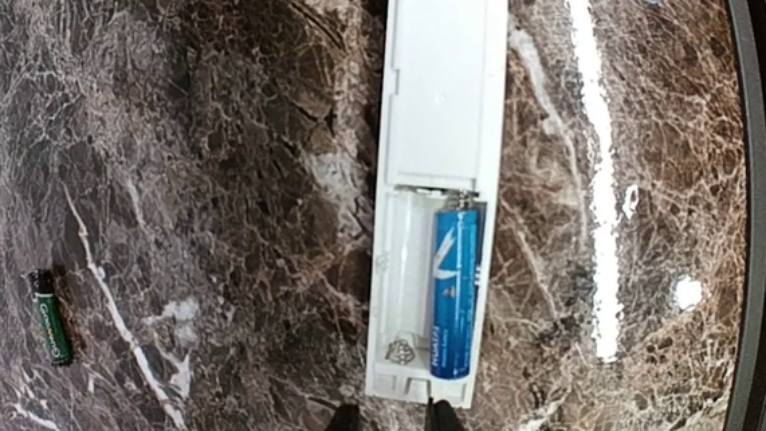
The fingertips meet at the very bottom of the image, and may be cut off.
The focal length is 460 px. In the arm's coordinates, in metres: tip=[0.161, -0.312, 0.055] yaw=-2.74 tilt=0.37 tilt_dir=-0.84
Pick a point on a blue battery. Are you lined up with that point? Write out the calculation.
Blue battery: pixel (456, 227)
Going straight down, the gripper lands at: (405, 375)
Error right in the picture ≈ 0.013 m
Error up in the picture ≈ 0.041 m
Picture right, in the arm's axes = (cos(yaw), sin(yaw)) = (cos(-2.74), sin(-2.74)) = (-0.920, -0.391)
Picture up, in the arm's axes = (-sin(yaw), cos(yaw)) = (0.391, -0.920)
Move = error right × picture right + error up × picture up = 0.013 × (-0.920, -0.391) + 0.041 × (0.391, -0.920) = (0.004, -0.043) m
Goal = tip + move = (0.161, -0.312) + (0.004, -0.043) = (0.165, -0.355) m
Length of the move = √(0.004² + (-0.043)²) = 0.043 m
Lined up (within 0.02 m)? 0.043 ≥ 0.02, so no
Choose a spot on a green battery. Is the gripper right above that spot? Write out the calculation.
Green battery: pixel (44, 298)
Going straight down, the gripper lands at: (405, 375)
Error right in the picture ≈ -0.149 m
Error up in the picture ≈ 0.002 m
Picture right, in the arm's axes = (cos(yaw), sin(yaw)) = (cos(-2.74), sin(-2.74)) = (-0.920, -0.391)
Picture up, in the arm's axes = (-sin(yaw), cos(yaw)) = (0.391, -0.920)
Move = error right × picture right + error up × picture up = -0.149 × (-0.920, -0.391) + 0.002 × (0.391, -0.920) = (0.138, 0.056) m
Goal = tip + move = (0.161, -0.312) + (0.138, 0.056) = (0.299, -0.256) m
Length of the move = √(0.138² + 0.056²) = 0.149 m
Lined up (within 0.02 m)? 0.149 ≥ 0.02, so no
